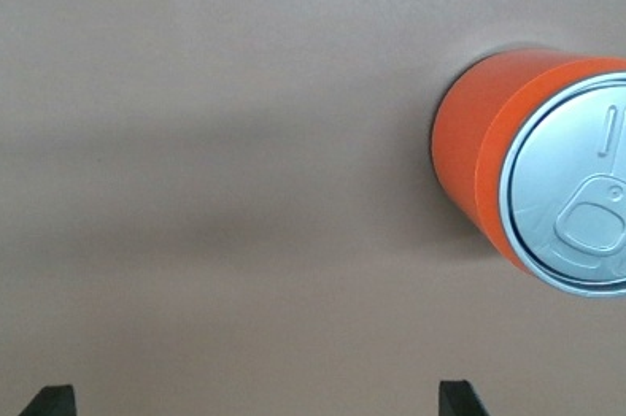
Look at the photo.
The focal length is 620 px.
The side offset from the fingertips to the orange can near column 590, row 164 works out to 0.233 m right.
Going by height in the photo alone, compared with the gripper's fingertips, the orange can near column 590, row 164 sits higher.
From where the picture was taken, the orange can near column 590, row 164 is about 0.463 m away.
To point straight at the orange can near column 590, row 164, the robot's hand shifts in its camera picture up.
